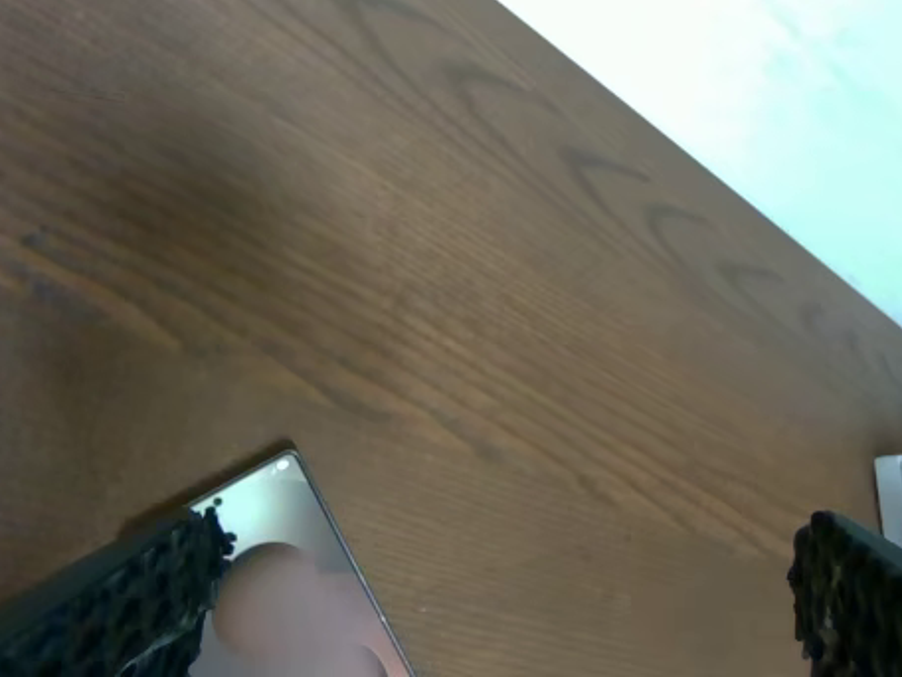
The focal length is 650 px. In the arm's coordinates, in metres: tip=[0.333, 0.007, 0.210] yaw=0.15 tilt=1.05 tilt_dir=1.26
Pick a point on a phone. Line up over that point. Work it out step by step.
Phone: pixel (295, 620)
Where the gripper would land: (163, 586)
Error right in the image ≈ 0.051 m
Error up in the image ≈ -0.011 m
Image right, in the arm's axes = (cos(yaw), sin(yaw)) = (cos(0.15), sin(0.15)) = (0.989, 0.149)
Image up, in the arm's axes = (-sin(yaw), cos(yaw)) = (-0.149, 0.989)
Move = error right × image right + error up × image up = 0.051 × (0.989, 0.149) + (-0.011) × (-0.149, 0.989) = (0.052, -0.003) m
New position = tip + move = (0.333, 0.007) + (0.052, -0.003) = (0.385, 0.004) m
Distance to move = √(0.052² + (-0.003)²) = 0.052 m
Lined up to begin with (within 0.02 m)? 0.052 ≥ 0.02, so no
